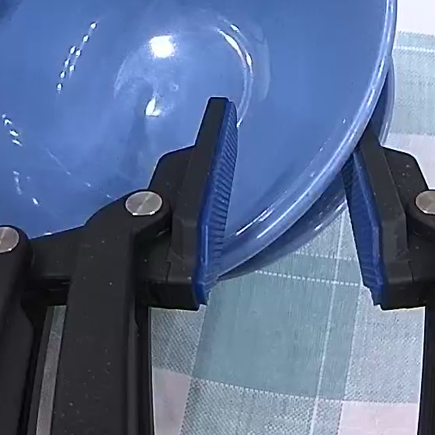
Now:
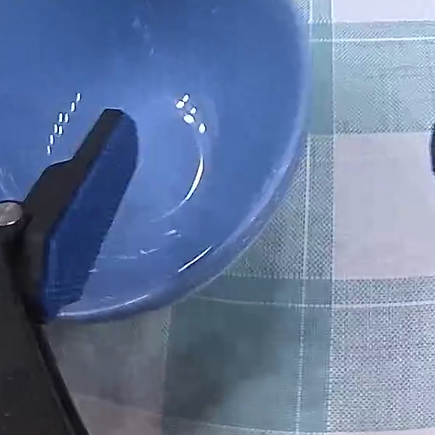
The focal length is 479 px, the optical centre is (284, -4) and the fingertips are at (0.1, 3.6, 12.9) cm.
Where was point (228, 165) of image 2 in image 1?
[282, 122]
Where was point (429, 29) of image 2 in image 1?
out of view
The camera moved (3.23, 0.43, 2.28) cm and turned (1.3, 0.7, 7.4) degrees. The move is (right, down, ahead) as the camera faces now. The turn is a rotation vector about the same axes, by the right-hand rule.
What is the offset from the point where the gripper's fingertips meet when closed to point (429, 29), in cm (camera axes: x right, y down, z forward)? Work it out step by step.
Same point in image 1: out of view, so can't triangulate
Estimated depth ≈ 27.6 cm
Right of the camera ≈ 8.6 cm
Down from the camera ≈ 2.0 cm
From the fingertips = (right, down, depth) - fingertips = (8.6, 2.0, 27.6) - (0.1, 3.6, 12.9) = (8.5, -1.6, 14.7) cm
Would the fingertips close on that exact spot? no
